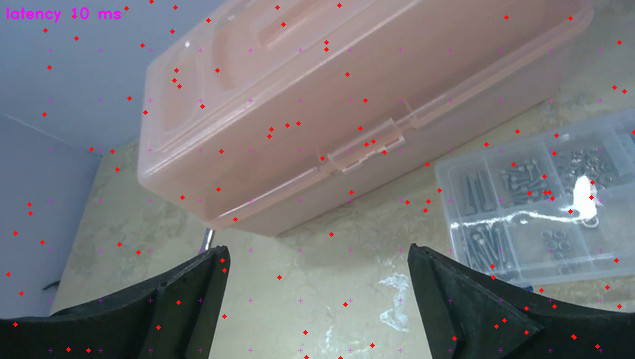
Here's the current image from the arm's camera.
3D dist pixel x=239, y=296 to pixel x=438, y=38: 0.40 meters.
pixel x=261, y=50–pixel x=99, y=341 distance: 0.27 meters.
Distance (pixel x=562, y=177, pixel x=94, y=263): 0.81 meters.
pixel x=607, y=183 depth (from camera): 0.26 meters.
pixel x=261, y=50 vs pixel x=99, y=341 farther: Pixel x=261, y=50.
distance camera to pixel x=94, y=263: 0.67 meters.
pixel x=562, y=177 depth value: 0.28 meters.
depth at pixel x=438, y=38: 0.24 meters.
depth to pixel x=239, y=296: 0.46 meters.
